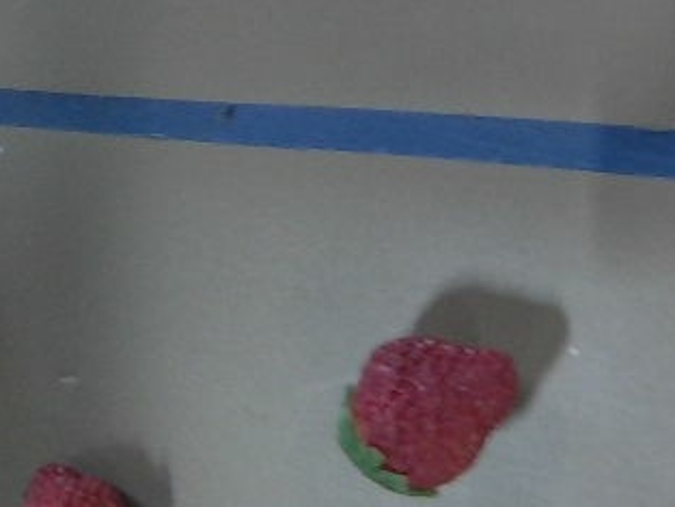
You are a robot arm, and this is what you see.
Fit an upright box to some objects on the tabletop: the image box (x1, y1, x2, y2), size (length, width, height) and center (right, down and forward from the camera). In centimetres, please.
- red strawberry: [339, 337, 518, 494], [3.2, 2.8, 3.0], [2.2, 3.0, 21.2] cm

